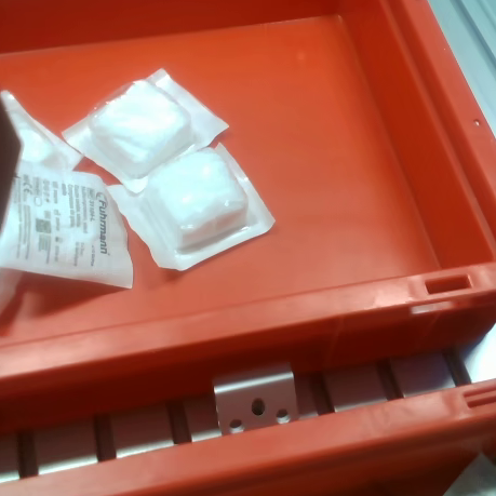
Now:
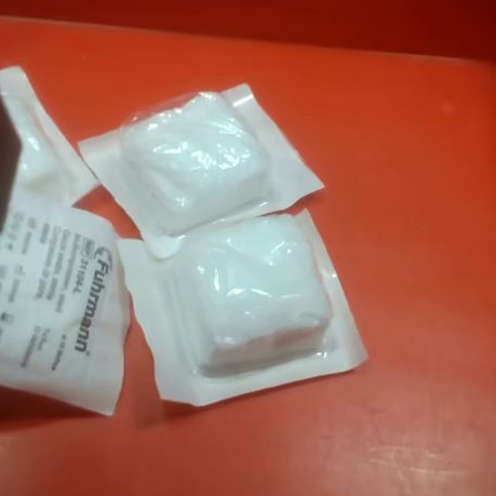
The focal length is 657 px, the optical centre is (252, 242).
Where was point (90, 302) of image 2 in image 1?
[101, 225]
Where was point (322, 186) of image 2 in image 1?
[227, 126]
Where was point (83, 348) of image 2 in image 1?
[105, 251]
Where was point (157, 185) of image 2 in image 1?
[122, 147]
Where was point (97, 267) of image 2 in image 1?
[100, 204]
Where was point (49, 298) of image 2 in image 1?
[78, 226]
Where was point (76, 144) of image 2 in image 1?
[60, 134]
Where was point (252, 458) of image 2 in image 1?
[220, 292]
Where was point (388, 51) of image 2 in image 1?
[254, 23]
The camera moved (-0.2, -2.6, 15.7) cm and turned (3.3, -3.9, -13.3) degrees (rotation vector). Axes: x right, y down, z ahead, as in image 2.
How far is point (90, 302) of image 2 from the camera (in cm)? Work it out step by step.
Match in image 1: (101, 225)
Lens distortion: small
Corrected for the turn = (101, 225) rotated by (-3.3, 3.9, 13.3) degrees = (151, 234)
Disparity in y = 234 - 302 = -68 px
Pixels from centre = 234 - 242 = -8 px
Depth = (focal length · move down - pixels from centre · move ahead) / disparity = (657 · (-2.6) - (-8) · 15.7) / (-68) = (-1708.2 - (-125.6)) / (-68) = -1582.6 / (-68) = 23.3 cm
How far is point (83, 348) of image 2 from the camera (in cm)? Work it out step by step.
Match in image 1: (105, 251)
Lens distortion: small
Corrected for the turn = (105, 251) rotated by (-3.3, 3.9, 13.3) degrees = (148, 260)
Disparity in y = 260 - 348 = -88 px
Pixels from centre = 260 - 242 = 18 px
Depth = (focal length · move down - pixels from centre · move ahead) / disparity = (657 · (-2.6) - 18 · 15.7) / (-88) = (-1708.2 - 282.6) / (-88) = -1990.8 / (-88) = 22.6 cm
